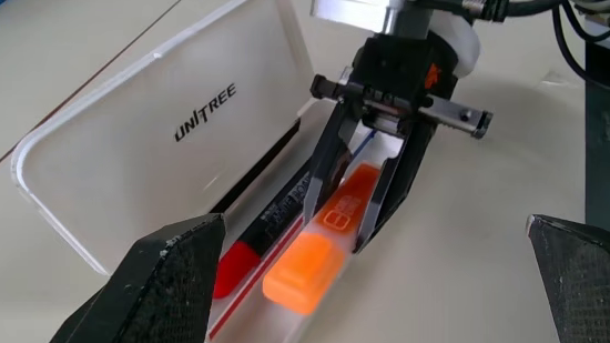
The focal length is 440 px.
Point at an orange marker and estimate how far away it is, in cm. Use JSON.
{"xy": [297, 281], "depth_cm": 19.4}
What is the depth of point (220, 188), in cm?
27.3
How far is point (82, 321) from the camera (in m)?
0.060
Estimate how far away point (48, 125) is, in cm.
18.3
